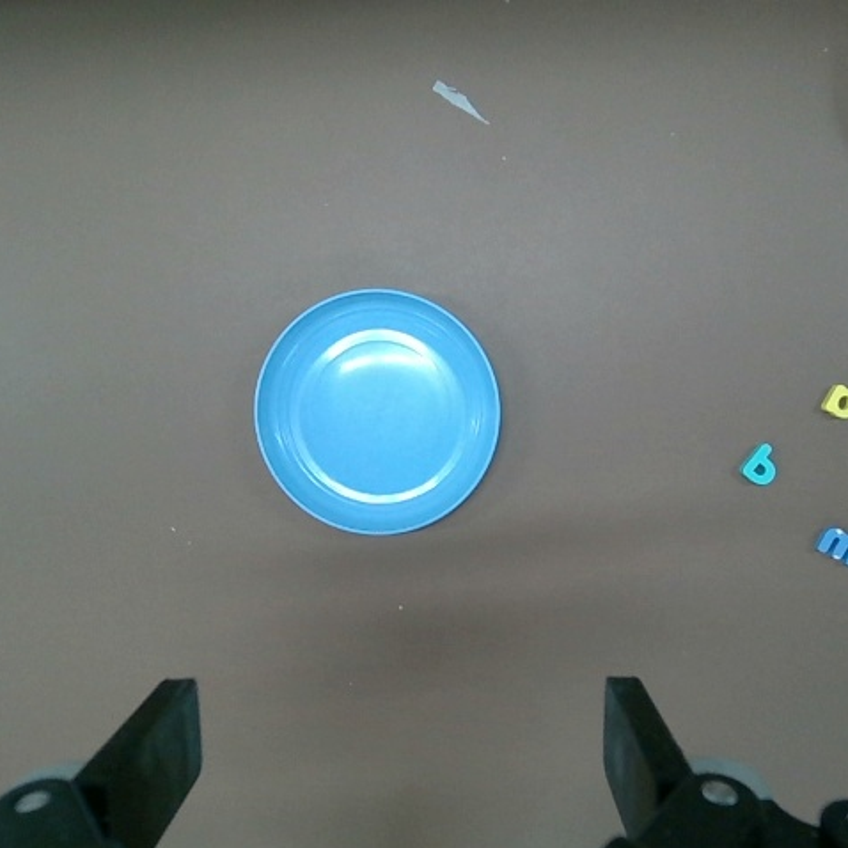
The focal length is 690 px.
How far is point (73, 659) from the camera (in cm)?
60.0
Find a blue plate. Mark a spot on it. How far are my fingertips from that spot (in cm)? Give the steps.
Where the fingertips would meet: at (404, 693), depth ≈ 16.4 cm
Blue plate: at (376, 408), depth ≈ 56.9 cm
Forward = object depth − fingertip depth = 56.9 − 16.4 = 40.5 cm
Right of the fingertips ≈ -4.8 cm
Down from the fingertips ≈ -8.3 cm
Distance = √(forward² + right² + down²) = √(40.5² + (-4.8)² + (-8.3)²) = 41.6 cm
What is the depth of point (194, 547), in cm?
58.9
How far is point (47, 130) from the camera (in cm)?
56.4
